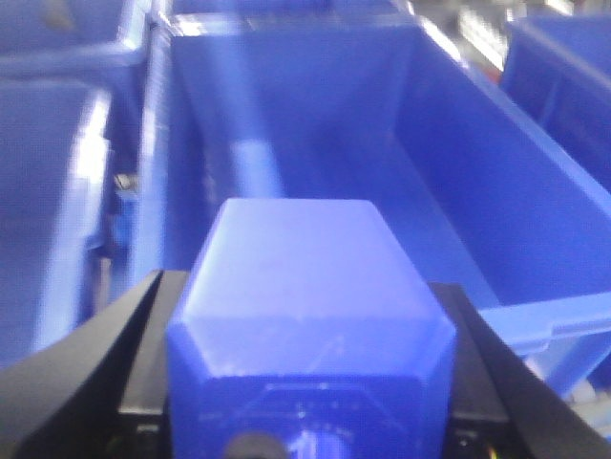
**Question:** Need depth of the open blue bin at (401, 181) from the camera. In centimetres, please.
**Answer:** roughly 64.4 cm

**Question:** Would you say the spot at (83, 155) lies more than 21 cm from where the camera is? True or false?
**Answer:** true

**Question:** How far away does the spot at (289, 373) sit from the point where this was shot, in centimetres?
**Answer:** roughly 6.4 cm

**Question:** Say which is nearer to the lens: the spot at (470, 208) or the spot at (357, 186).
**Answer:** the spot at (470, 208)

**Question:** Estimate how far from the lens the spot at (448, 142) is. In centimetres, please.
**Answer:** roughly 57.1 cm

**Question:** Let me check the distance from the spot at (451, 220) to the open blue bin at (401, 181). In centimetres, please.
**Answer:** roughly 9.8 cm

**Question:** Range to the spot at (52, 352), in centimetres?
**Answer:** roughly 7.8 cm

